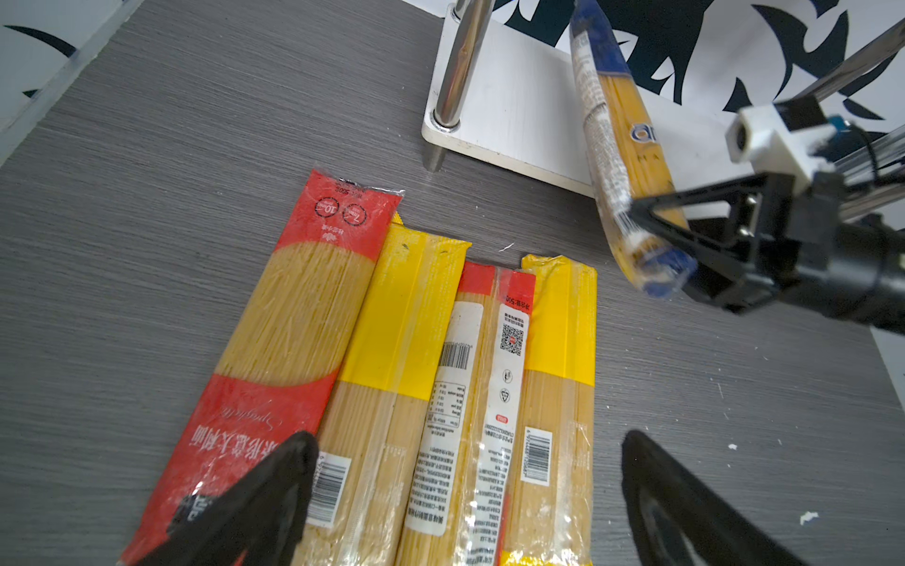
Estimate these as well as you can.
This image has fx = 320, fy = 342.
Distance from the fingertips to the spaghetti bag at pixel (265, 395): 19 cm.
